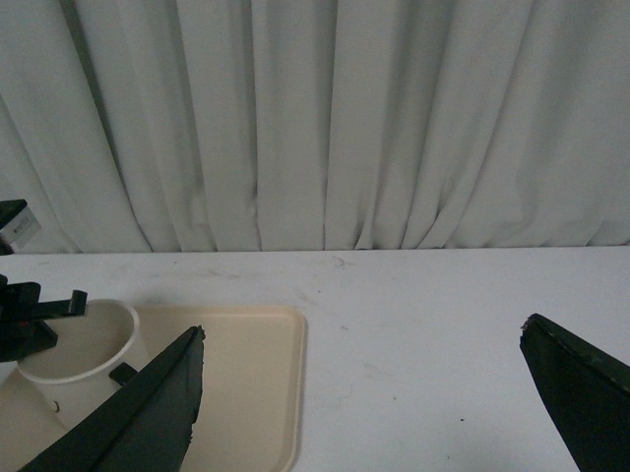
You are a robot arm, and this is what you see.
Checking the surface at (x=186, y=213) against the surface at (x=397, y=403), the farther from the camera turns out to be the surface at (x=186, y=213).
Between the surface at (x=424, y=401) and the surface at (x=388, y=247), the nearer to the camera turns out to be the surface at (x=424, y=401).
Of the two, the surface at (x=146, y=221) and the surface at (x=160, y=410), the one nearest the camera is the surface at (x=160, y=410).
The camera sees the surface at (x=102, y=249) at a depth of sixty-three centimetres.
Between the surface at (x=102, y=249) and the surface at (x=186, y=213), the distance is seventeen centimetres.
